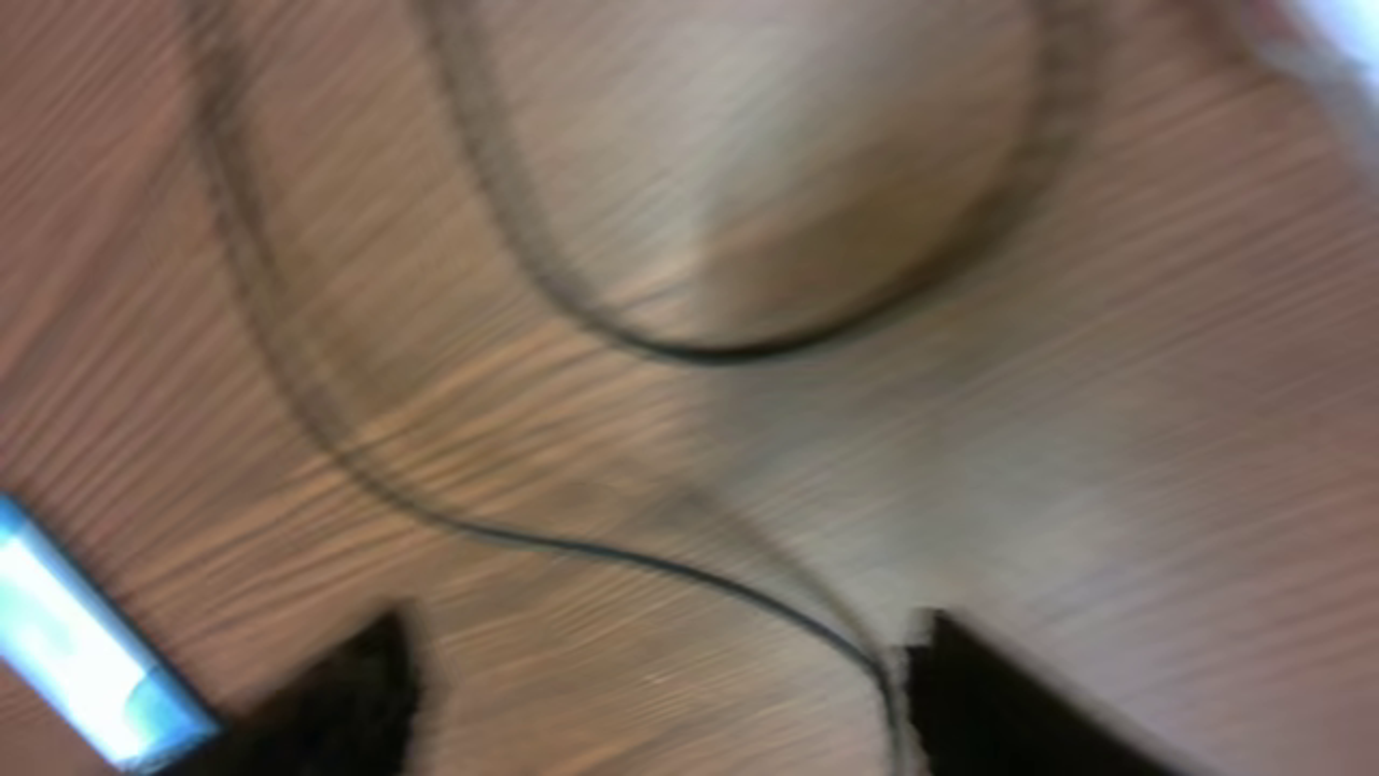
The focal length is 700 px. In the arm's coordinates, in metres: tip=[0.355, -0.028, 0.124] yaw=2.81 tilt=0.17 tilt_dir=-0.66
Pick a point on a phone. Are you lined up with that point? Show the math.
Phone: pixel (74, 647)
Going straight down, the gripper lands at: (754, 343)
Offset right in the picture ≈ -0.306 m
Offset up in the picture ≈ -0.162 m
Picture right, in the arm's axes = (cos(yaw), sin(yaw)) = (cos(2.81), sin(2.81)) = (-0.946, 0.326)
Picture up, in the arm's axes = (-sin(yaw), cos(yaw)) = (-0.326, -0.946)
Move = offset right × picture right + offset up × picture up = -0.306 × (-0.946, 0.326) + (-0.162) × (-0.326, -0.946) = (0.342, 0.053) m
Goal = tip + move = (0.355, -0.028) + (0.342, 0.053) = (0.697, 0.025) m
Distance to move = √(0.342² + 0.053²) = 0.346 m
Lined up (within 0.02 m)? 0.346 ≥ 0.02, so no
